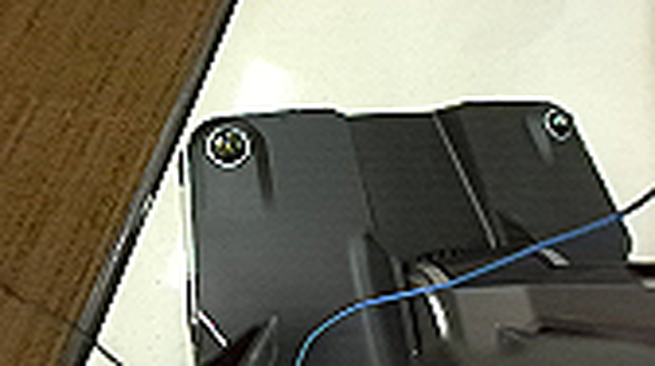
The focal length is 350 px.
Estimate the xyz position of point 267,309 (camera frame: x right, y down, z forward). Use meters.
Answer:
(-0.069, 0.145, 0.405)

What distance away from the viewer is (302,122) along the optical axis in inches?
18.95

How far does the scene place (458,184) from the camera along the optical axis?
54.0cm

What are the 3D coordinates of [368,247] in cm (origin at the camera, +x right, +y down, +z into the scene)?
(5.1, 8.0, 44.0)

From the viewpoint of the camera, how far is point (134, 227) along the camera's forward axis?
2.167 ft

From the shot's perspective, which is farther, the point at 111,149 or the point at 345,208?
the point at 111,149

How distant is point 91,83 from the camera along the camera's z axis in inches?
29.10

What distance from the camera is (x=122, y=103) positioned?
0.732m

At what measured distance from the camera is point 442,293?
34.0 centimetres

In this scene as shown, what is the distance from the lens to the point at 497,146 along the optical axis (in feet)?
1.816

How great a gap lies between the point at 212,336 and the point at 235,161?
203 mm

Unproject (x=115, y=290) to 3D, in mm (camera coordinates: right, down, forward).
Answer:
(-378, 191, 629)

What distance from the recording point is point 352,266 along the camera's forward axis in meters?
0.427

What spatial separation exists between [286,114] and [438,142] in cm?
24.8

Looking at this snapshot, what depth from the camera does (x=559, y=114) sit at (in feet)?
1.942

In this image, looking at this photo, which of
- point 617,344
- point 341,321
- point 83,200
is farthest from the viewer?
point 83,200

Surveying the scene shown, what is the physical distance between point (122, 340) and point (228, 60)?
0.591 metres

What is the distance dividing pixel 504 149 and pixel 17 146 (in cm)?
88.0

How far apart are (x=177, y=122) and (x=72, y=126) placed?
7.83 inches

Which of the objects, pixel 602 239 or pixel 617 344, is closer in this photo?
pixel 617 344

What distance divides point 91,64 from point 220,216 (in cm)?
57.9

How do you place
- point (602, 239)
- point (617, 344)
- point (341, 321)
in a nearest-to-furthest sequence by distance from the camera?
point (617, 344) → point (341, 321) → point (602, 239)

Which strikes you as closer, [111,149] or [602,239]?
[602,239]
